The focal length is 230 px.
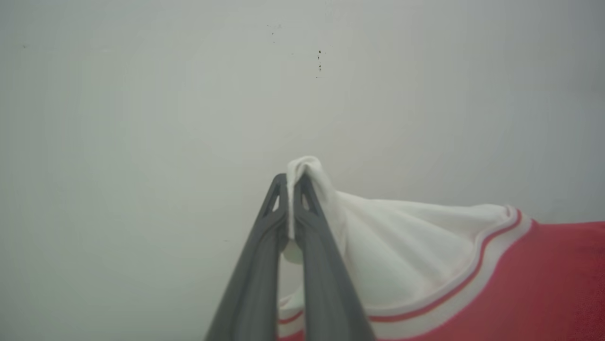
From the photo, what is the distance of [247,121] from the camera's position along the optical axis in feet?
1.447

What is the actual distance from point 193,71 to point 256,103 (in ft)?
0.405

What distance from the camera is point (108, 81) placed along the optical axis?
388mm

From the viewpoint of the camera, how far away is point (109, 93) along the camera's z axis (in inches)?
15.34

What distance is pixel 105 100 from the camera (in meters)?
0.389

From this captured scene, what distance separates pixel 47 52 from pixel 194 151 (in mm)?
289

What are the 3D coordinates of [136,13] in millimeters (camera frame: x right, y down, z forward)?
(-287, -259, 389)

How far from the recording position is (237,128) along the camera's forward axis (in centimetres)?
43.9

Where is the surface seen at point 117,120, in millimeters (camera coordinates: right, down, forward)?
(-322, -72, 395)

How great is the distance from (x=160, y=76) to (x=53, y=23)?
19.7 cm

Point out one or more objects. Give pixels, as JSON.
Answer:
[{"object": "garment", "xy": [401, 237]}]

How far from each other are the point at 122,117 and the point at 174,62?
0.438 ft

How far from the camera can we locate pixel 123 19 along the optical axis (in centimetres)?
38.5

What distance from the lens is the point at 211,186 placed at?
0.454 metres

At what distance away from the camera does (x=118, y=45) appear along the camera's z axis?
387mm
